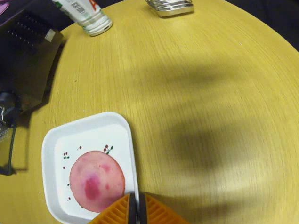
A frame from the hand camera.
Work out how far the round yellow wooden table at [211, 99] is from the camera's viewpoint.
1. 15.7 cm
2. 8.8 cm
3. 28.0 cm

1.

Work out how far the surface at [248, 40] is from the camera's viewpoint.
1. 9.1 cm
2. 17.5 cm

2.

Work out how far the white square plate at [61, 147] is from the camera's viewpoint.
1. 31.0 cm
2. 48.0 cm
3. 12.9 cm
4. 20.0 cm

4.

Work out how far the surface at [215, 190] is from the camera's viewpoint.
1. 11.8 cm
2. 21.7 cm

1.

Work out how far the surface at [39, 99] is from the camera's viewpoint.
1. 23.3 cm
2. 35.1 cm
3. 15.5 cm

1.

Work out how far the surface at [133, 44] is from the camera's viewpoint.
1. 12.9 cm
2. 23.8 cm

2.

